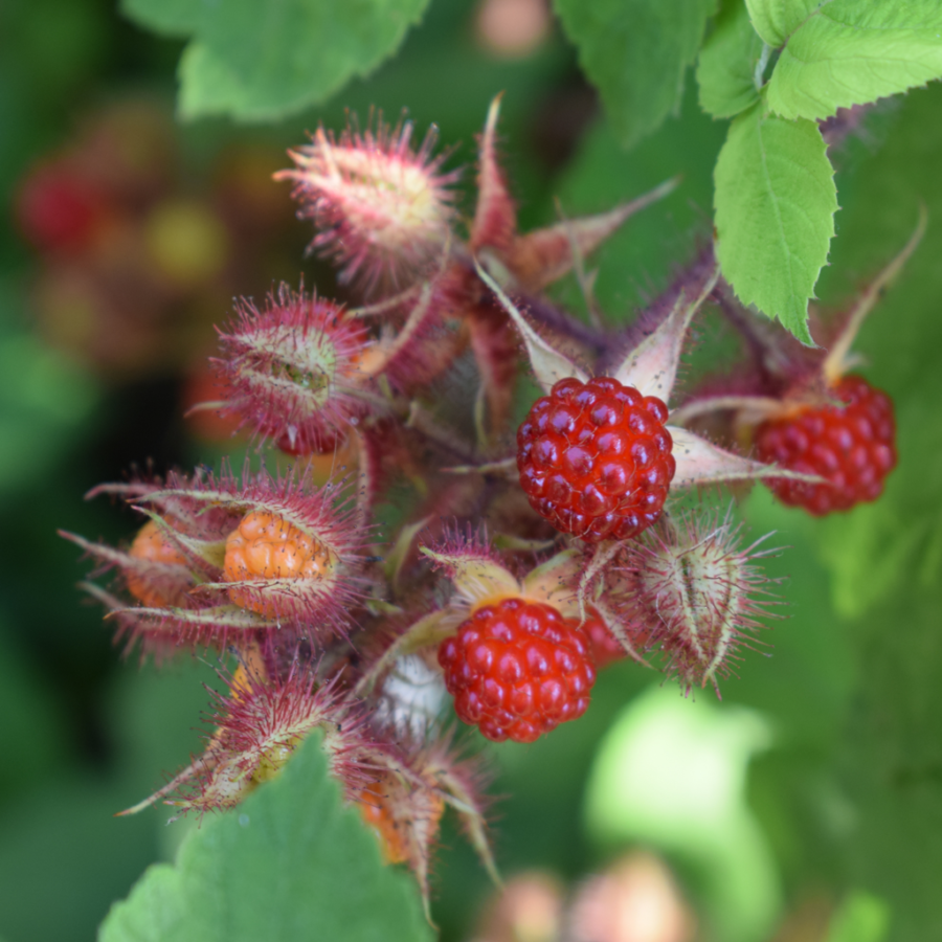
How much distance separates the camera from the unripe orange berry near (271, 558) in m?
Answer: 0.113 m
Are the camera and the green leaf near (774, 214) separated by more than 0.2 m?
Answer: no
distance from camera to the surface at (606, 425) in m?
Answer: 0.111 m
